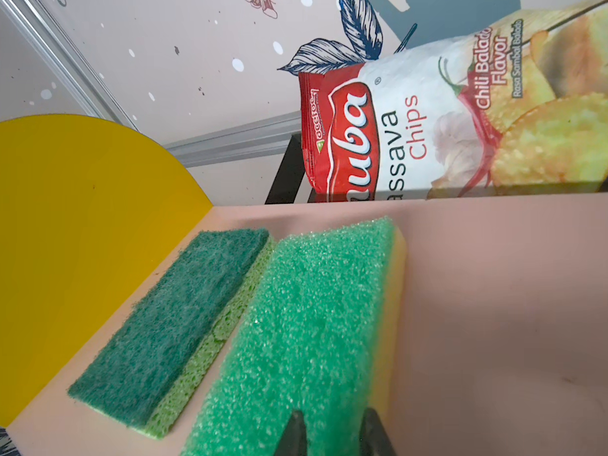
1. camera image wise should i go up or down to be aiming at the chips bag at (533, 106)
Up, in its own frame.
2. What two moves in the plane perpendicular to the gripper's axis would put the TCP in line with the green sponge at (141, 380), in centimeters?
You'd move 9.0 centimetres left and 4.2 centimetres down.
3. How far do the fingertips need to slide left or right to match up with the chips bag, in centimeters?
It's 11.5 centimetres right.
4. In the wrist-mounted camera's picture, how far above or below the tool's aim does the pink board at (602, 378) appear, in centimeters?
Looks like 0.5 centimetres up.
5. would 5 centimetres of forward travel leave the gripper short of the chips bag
Yes.
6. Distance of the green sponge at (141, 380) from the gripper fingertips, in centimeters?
It's 11.2 centimetres.
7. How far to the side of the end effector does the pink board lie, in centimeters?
Probably 8.4 centimetres right.
